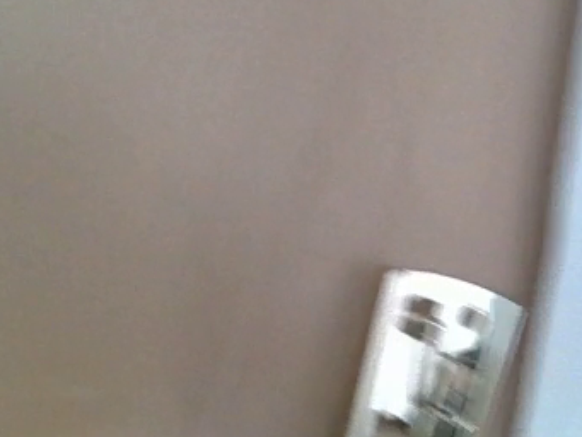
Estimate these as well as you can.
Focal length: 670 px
* **the point at (562, 45) camera depth:** 13.9 centimetres
* **the point at (258, 241) to the point at (108, 65) dist:** 3.7 centimetres
* **the point at (188, 17) depth estimate:** 11.0 centimetres
* **depth to the point at (108, 65):** 10.6 centimetres
* **the point at (178, 374) camera depth:** 11.5 centimetres
